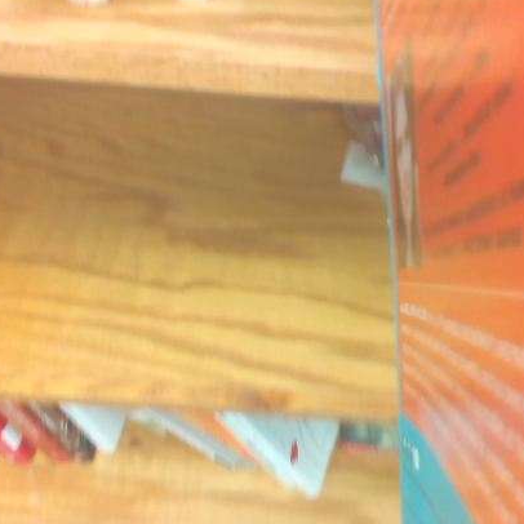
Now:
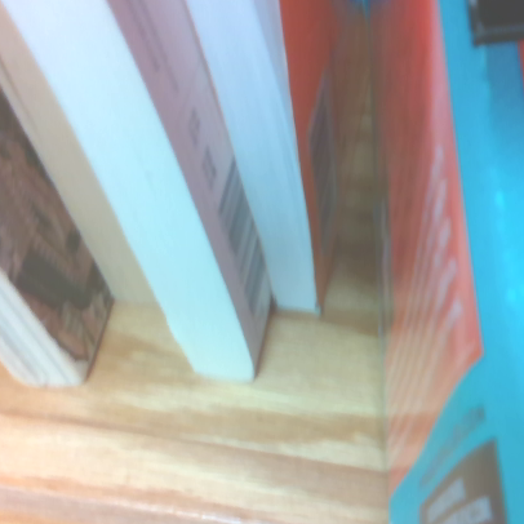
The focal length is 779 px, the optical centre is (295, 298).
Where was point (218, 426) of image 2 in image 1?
[201, 25]
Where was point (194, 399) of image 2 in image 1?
[184, 14]
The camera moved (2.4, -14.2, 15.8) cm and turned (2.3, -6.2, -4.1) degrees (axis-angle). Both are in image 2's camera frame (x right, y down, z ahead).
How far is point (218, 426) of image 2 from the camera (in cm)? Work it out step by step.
In image 1: (201, 25)
Lens distortion: small
Without the rotation = (201, 25) rotated by (-2.3, 6.2, 4.1) degrees = (305, 58)
Shift in y = 58 - 426 = -368 px
Pixels from centre = 58 - 298 = -240 px
Depth = (focal length * move down - pixels from centre * move ahead) / shift = (779 * (-14.2) - (-240) * 15.8) / (-368) = (-11061.8 - (-3792)) / (-368) = -7269.8 / (-368) = 19.8 cm
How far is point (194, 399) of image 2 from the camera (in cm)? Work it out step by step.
In image 1: (184, 14)
Lens distortion: small
Without the rotation = (184, 14) rotated by (-2.3, 6.2, 4.1) degrees = (289, 47)
Shift in y = 47 - 399 = -352 px
Pixels from centre = 47 - 298 = -251 px
Depth = (focal length * move down - pixels from centre * move ahead) / shift = (779 * (-14.2) - (-251) * 15.8) / (-352) = (-11061.8 - (-3965.8)) / (-352) = -7096 / (-352) = 20.2 cm
